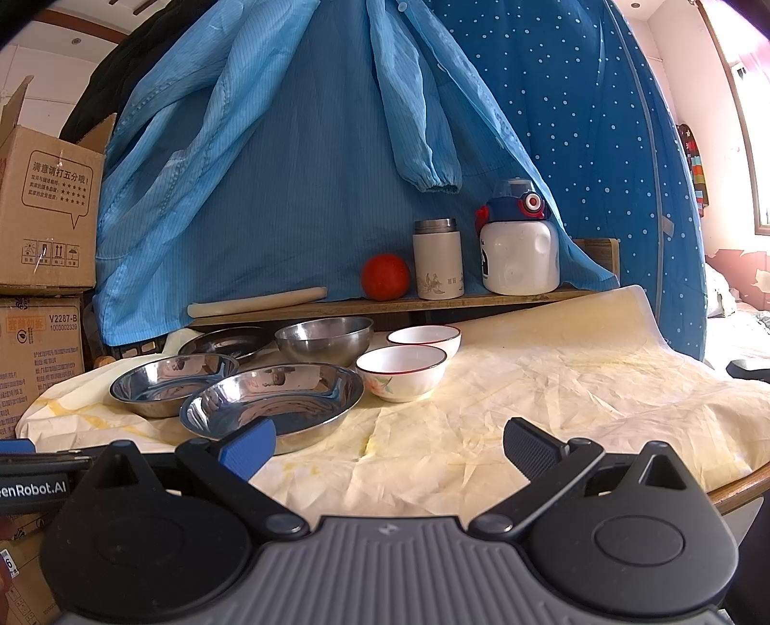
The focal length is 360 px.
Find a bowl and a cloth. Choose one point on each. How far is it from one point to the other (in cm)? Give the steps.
Bowl: pixel (399, 374), depth: about 30.9 cm
Cloth: pixel (589, 365), depth: about 35.0 cm
Difference across the image: about 21.3 cm
Depth difference = 35.0 - 30.9 = 4.1 cm
Straight-line distance = sqrt(difference across the image^2 + depth difference^2) = sqrt(21.3^2 + 4.1^2) = 21.7 cm
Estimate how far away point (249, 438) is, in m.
0.103
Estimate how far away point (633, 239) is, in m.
0.502
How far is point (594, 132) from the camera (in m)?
0.465
